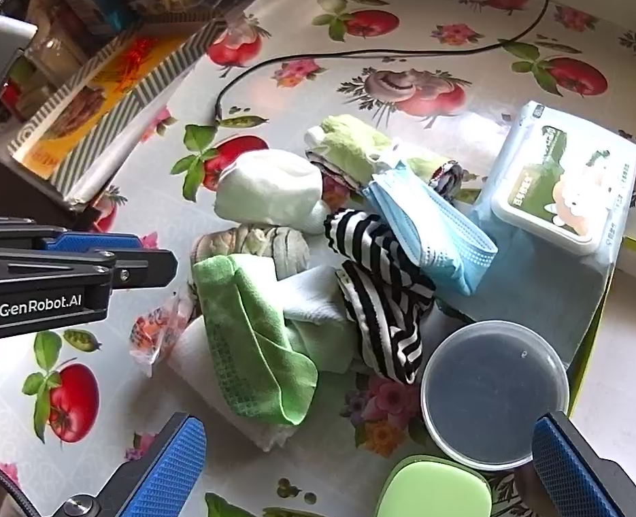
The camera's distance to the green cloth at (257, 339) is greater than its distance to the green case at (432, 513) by 6.7 centimetres.
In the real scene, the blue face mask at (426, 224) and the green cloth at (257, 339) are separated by 10.4 centimetres, point to point.
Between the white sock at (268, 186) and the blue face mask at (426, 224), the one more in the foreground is the blue face mask.
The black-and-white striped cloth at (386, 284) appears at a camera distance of 22.3 centimetres.
